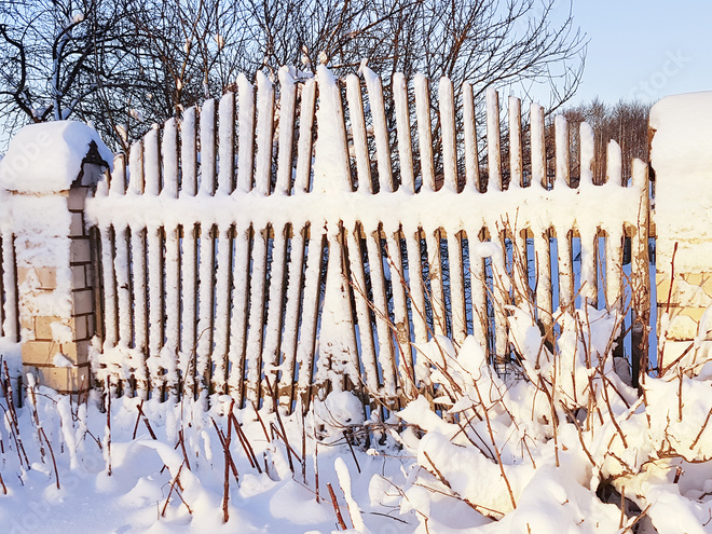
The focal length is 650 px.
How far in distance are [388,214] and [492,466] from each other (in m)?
1.76

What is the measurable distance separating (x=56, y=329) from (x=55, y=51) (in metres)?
6.67

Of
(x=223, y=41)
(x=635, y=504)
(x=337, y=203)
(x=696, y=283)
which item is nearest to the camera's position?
(x=635, y=504)

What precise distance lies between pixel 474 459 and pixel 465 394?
1.02 ft

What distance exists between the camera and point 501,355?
359 cm

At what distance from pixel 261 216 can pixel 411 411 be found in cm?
187

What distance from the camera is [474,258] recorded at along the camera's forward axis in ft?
11.2

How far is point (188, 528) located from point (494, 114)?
101 inches

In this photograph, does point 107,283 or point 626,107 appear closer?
point 107,283

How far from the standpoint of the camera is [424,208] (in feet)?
12.2

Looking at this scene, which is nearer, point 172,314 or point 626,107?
point 172,314

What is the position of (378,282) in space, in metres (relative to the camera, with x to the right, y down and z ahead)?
(0.13, 0.09, 3.81)

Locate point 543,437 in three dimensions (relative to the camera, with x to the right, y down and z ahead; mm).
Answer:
(730, 668, 2544)

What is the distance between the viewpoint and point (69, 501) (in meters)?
2.87

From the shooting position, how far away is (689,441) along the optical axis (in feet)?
7.49

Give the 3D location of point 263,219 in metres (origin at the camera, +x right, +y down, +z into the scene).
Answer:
(-0.58, -0.30, 4.07)

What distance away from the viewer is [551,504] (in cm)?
212

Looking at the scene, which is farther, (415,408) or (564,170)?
(564,170)

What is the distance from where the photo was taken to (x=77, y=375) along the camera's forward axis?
4486 mm

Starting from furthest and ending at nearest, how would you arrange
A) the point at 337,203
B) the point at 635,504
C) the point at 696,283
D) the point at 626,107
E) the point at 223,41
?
the point at 626,107 > the point at 223,41 > the point at 337,203 > the point at 696,283 > the point at 635,504

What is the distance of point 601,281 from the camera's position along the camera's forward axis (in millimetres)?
3169

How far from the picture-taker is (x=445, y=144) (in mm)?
3662

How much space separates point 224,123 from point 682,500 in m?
3.31
